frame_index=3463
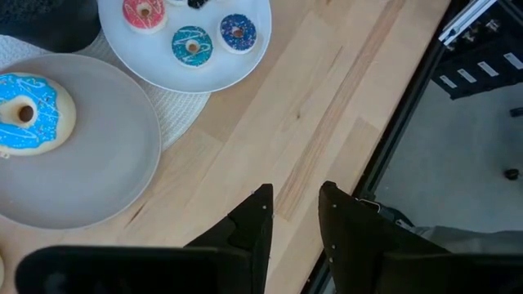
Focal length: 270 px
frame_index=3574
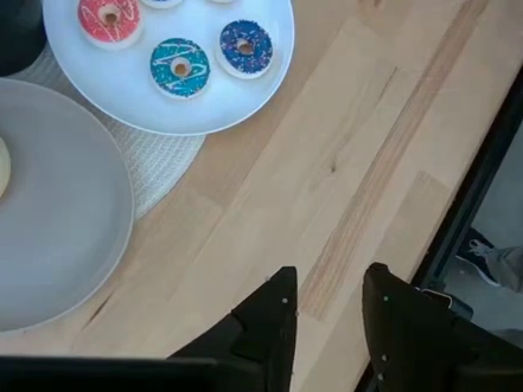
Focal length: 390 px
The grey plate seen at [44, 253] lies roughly 27.2 centimeters from the fingertips.
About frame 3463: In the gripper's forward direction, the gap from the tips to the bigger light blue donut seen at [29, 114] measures 16.6 centimeters.
